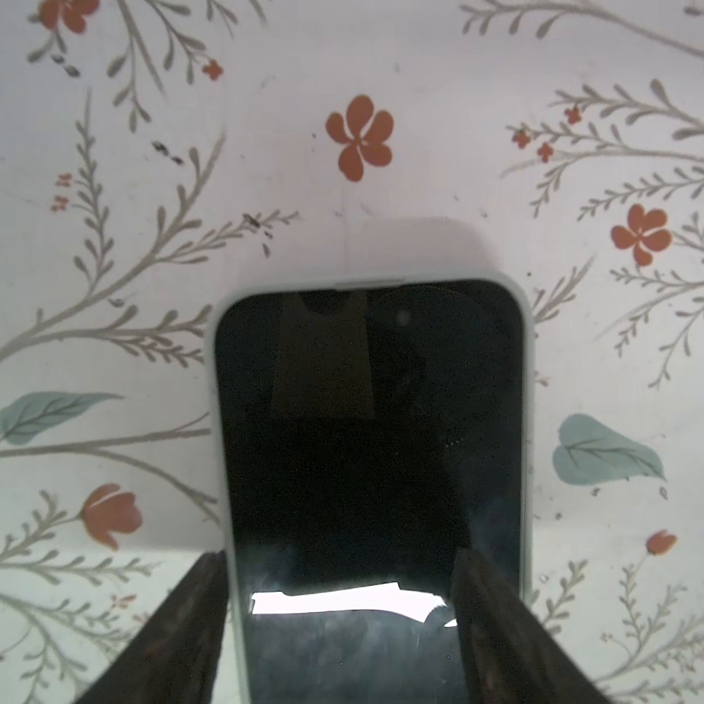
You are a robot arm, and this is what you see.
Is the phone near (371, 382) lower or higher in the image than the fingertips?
In the image, the phone near (371, 382) appears higher than the fingertips.
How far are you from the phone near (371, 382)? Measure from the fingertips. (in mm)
44 mm away.
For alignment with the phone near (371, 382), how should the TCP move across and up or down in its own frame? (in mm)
Move 8 mm to the right and 38 mm up.
